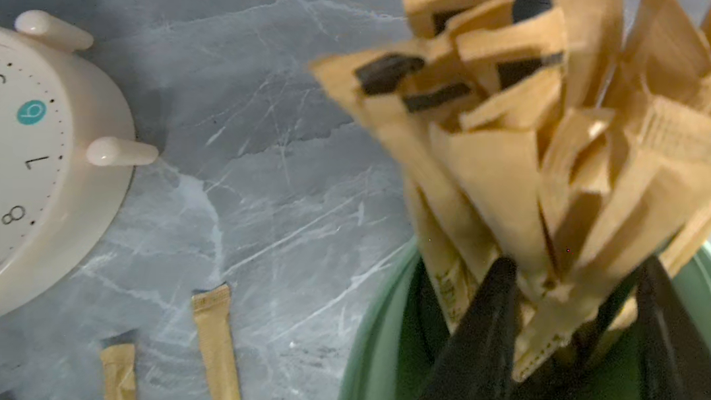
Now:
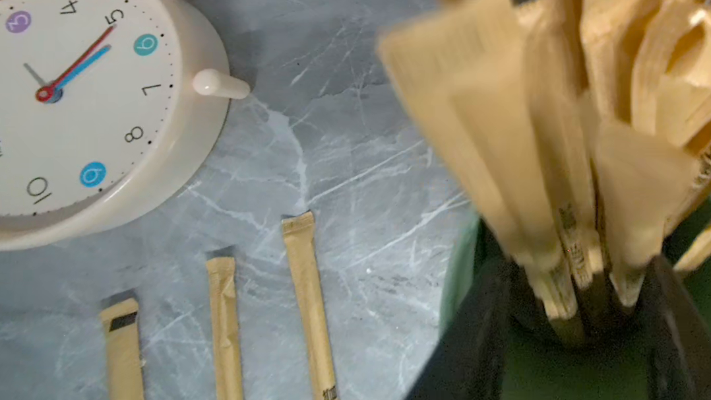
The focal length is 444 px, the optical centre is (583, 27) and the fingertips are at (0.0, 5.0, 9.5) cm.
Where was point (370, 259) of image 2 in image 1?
[294, 331]
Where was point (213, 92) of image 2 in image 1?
[111, 161]
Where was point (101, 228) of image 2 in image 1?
out of view
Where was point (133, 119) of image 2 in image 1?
[13, 197]
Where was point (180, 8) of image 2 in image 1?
[75, 69]
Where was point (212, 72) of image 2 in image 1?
[110, 139]
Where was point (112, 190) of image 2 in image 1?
out of view
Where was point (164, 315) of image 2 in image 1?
out of view
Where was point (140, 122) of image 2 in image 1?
[22, 200]
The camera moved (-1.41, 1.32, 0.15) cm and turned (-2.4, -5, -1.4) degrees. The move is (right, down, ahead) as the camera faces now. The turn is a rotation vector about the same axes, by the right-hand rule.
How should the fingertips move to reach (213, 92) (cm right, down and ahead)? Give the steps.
Match in image 1: (111, 161)
Lens distortion: small, but non-square pixels can throw off triangulation
Estimated depth ≈ 21.6 cm
Right of the camera ≈ -18.0 cm
Down from the camera ≈ 2.9 cm
From the fingertips = (right, down, depth) − fingertips = (-18.0, 2.9, 21.6) − (0.0, 5.0, 9.5) = (-18.0, -2.1, 12.1) cm
Would the fingertips close on that exact spot? no
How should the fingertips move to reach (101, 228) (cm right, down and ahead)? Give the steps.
Match in image 1: out of view, so can't triangulate
Estimated depth ≈ 21.0 cm
Right of the camera ≈ -22.9 cm
Down from the camera ≈ 9.0 cm
From the fingertips = (right, down, depth) − fingertips = (-22.9, 9.0, 21.0) − (0.0, 5.0, 9.5) = (-22.9, 4.0, 11.5) cm
Would the fingertips close on that exact spot? no
